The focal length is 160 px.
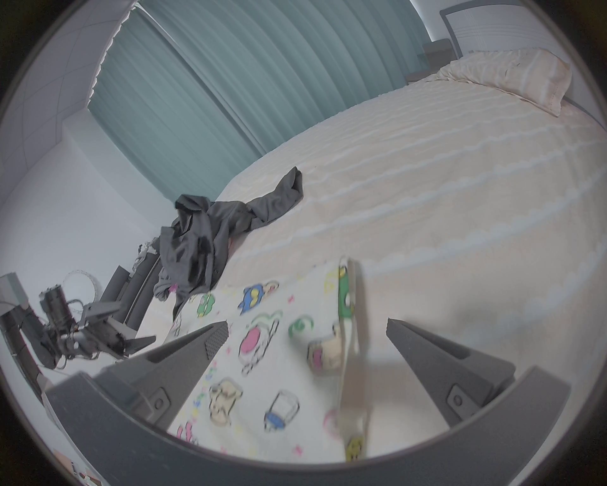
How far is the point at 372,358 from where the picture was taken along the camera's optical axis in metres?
0.101

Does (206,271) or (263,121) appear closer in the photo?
(206,271)

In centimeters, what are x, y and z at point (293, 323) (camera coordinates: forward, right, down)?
(13.1, -0.8, 6.8)

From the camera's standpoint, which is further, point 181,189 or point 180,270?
point 181,189

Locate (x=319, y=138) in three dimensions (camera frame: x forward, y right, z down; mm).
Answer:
(606, 70, -435)

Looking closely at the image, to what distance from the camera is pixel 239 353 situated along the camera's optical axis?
0.137 m

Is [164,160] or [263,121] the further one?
[164,160]

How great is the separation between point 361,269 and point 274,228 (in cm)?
20.0

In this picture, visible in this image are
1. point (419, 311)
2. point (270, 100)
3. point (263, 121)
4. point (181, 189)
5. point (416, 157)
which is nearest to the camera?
point (419, 311)

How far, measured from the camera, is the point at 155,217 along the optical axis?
1.692 meters

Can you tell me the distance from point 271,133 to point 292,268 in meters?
1.485

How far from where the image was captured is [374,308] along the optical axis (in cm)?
12.6

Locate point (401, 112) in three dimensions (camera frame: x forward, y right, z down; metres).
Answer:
(0.370, 0.304, -0.400)

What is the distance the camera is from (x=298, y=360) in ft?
0.351

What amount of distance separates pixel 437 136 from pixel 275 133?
1398 millimetres

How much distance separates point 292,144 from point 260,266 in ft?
2.758

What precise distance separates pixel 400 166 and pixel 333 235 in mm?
161

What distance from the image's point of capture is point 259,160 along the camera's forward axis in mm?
1158

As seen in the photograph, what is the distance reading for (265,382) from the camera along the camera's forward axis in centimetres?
10.6

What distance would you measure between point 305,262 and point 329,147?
1.347 feet

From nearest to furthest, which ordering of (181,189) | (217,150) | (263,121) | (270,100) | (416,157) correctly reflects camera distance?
(416,157)
(270,100)
(263,121)
(217,150)
(181,189)

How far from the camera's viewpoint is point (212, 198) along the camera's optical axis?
1.873 meters

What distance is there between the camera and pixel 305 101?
1.050 meters
